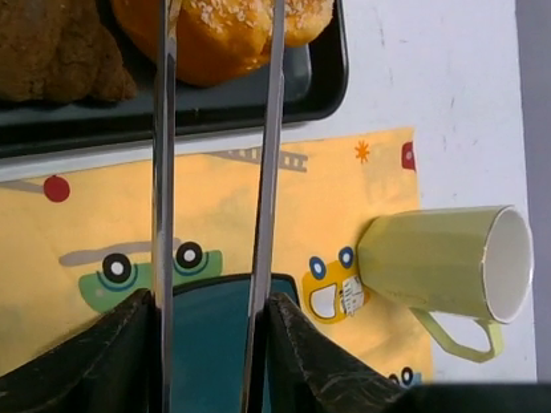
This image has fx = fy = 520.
**Question:** how far left or right do the fingers have to go to be in line with the bread at (226, 13)
I need it in m.
**Answer:** 0.003 meters right.

**Question:** Along the line the hand is pointing, how far ahead of the fingertips does the bread at (226, 13) lie (m)?
**Answer:** 0.154 meters.

